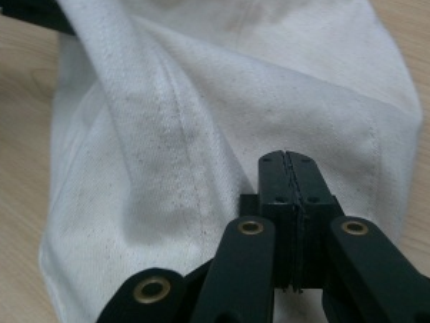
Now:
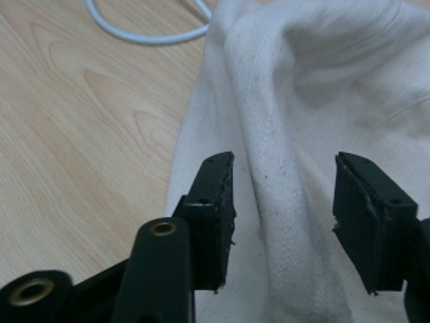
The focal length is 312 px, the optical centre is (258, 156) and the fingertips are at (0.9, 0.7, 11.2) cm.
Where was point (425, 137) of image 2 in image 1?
[285, 17]
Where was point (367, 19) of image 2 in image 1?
out of view
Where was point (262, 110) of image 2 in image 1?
out of view
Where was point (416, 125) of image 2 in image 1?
[272, 8]
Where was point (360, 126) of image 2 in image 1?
[227, 30]
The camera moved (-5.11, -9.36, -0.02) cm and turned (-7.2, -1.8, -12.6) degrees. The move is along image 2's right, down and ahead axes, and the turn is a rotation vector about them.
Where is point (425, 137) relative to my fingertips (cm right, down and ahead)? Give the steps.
Match in image 1: (285, 17)
Lens distortion: small
Without the rotation = (285, 17) rotated by (7.2, 1.8, 12.6) degrees = (333, -22)
Shift in y = -22 - 137 = -159 px
Pixels from centre = -22 - 156 = -178 px
Depth = (focal length * move down - pixels from centre * move ahead) / shift = (312 * (-9.36) - (-178) * (-0.02)) / (-159) = (-2920.32 - 3.56) / (-159) = -2923.88 / (-159) = 18.4 cm
Right of the camera = (x - centre x) * depth / focal length = (425 - 258) * 18.4 / 312 = 9.8 cm
Down from the camera = (y - centre y) * depth / focal length = (137 - 156) * 18.4 / 312 = -1.1 cm
Offset = (right, down, depth) - fingertips = (9.8, -1.1, 18.4) - (0.9, 0.7, 11.2) = (8.9, -1.8, 7.2) cm
Is that point where the fingertips would close? no
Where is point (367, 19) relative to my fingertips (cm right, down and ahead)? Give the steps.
Match in image 1: out of view, so can't triangulate
Depth by eye ≈ 15.2 cm
Right of the camera ≈ 5.4 cm
Down from the camera ≈ -6.8 cm
Offset = (right, down, depth) - fingertips = (5.4, -6.8, 15.2) - (0.9, 0.7, 11.2) = (4.5, -7.5, 4.0) cm
Is that point where the fingertips would close? no
